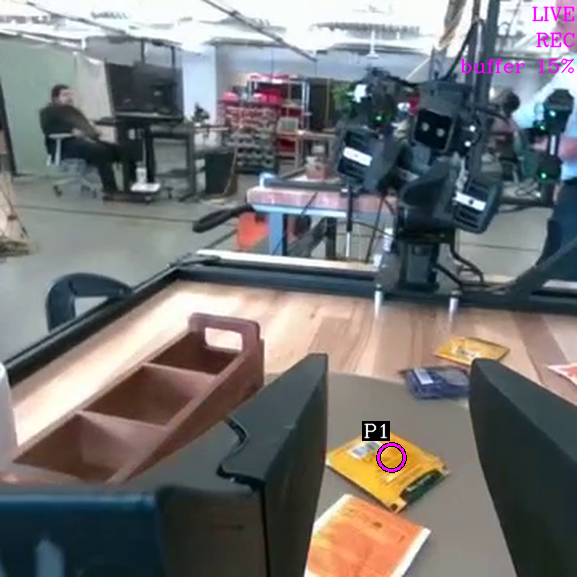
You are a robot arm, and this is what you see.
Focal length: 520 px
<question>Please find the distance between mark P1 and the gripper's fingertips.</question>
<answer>321 mm</answer>
